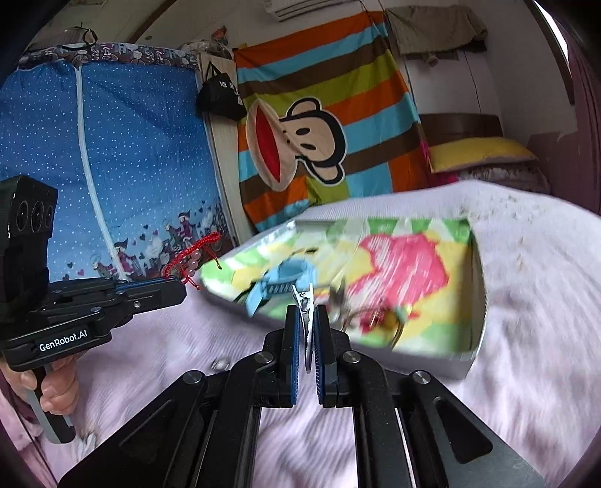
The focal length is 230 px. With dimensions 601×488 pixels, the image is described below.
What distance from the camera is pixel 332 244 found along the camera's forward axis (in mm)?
400

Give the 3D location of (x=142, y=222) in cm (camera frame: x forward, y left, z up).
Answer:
(78.0, 65.8, 12.5)

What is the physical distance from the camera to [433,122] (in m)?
1.22

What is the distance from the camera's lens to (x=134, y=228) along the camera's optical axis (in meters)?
0.74

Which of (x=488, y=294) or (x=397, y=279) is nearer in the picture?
(x=488, y=294)

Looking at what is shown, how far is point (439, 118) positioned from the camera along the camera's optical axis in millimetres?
1193

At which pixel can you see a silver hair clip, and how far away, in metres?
(303, 298), 0.128 metres

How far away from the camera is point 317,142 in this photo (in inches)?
55.96

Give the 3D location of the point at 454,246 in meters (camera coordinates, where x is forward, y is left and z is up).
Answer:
(0.278, -0.217, 0.010)

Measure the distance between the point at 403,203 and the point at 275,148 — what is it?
1160mm

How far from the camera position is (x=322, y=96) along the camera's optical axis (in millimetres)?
1371

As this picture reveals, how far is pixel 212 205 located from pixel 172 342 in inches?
41.31

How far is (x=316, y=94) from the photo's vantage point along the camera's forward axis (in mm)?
1375

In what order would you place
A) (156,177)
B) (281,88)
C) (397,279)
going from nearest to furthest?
(397,279) < (156,177) < (281,88)

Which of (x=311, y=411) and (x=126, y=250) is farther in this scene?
(x=126, y=250)

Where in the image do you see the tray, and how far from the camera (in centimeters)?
(456,364), 12.2 centimeters

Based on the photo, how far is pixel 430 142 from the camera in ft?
4.17

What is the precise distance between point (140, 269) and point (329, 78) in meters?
1.66

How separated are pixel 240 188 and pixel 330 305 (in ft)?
4.69
